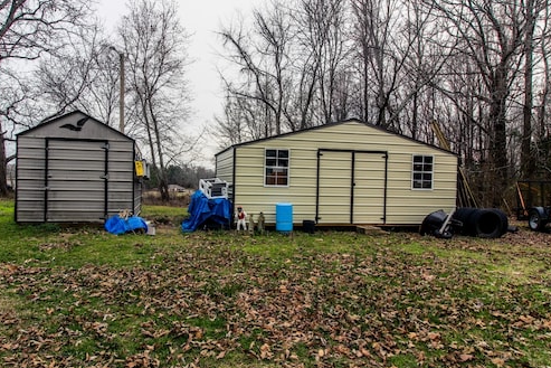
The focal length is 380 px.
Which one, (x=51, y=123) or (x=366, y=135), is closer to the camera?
(x=51, y=123)

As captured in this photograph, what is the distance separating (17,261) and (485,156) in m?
20.2

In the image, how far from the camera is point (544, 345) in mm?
4077

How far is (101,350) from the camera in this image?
3363 millimetres

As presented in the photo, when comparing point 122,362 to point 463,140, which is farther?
point 463,140

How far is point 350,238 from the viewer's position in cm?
991

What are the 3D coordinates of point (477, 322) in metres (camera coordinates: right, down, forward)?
(2.29, 1.58, 4.52)

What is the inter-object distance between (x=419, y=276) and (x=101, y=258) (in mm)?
5332

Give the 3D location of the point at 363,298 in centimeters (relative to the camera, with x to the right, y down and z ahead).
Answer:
(114, 150, 507)

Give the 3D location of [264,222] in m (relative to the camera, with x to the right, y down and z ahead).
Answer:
(-0.34, 1.09, 10.80)

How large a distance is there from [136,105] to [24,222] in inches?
642

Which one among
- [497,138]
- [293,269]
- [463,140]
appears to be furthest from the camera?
[463,140]

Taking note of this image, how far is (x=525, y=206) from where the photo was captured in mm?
14926

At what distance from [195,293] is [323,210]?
6.94 meters

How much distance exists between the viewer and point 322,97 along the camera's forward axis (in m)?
22.6

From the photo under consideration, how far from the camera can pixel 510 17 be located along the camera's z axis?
1694 cm

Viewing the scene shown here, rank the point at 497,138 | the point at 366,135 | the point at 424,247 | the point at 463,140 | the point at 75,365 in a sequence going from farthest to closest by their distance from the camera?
the point at 463,140 > the point at 497,138 > the point at 366,135 > the point at 424,247 > the point at 75,365

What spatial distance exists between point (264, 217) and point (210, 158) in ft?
50.5

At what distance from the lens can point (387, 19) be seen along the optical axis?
18.7 m

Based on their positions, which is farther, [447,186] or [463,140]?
[463,140]

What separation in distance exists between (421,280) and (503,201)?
12.9 metres

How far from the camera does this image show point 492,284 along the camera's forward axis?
5.91 metres

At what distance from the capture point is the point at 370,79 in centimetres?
2075
